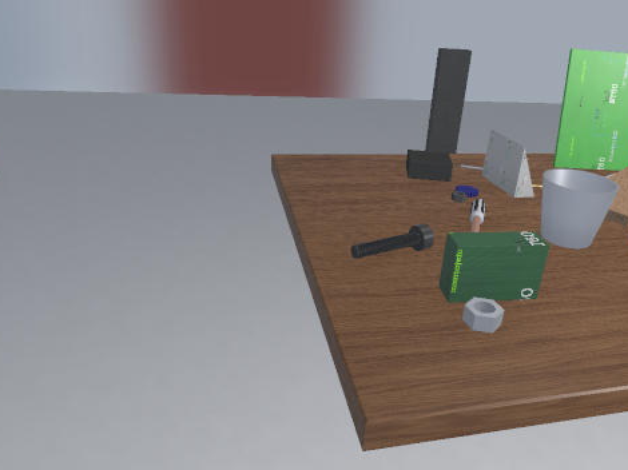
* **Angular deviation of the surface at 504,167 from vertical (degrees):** 0°
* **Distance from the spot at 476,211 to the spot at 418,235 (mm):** 126 mm
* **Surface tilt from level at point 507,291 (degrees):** 90°
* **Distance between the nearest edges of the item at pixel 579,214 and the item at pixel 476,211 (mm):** 72 mm
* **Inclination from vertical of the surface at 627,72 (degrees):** 11°
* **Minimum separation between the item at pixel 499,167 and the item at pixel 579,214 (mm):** 94 mm
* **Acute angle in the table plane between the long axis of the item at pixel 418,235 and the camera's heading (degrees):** 61°
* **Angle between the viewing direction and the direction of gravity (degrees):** 64°
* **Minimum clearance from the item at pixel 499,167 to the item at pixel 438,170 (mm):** 58 mm
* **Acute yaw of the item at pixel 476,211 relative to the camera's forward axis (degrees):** 17°
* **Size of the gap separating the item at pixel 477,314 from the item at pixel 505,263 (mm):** 17 mm
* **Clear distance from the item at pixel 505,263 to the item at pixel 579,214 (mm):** 115 mm
